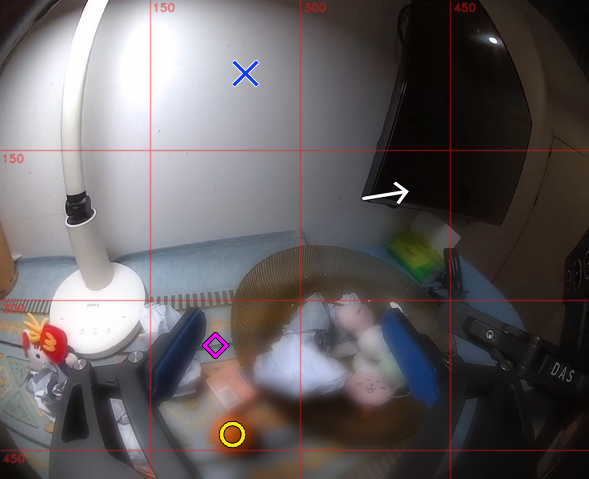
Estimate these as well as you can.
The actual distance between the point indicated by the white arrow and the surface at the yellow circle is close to 36.2 centimeters.
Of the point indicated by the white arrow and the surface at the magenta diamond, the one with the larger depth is the point indicated by the white arrow.
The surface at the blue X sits 22.5 centimeters from the camera.
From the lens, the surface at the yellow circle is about 13.4 centimeters away.
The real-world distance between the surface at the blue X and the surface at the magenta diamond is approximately 34.0 centimeters.
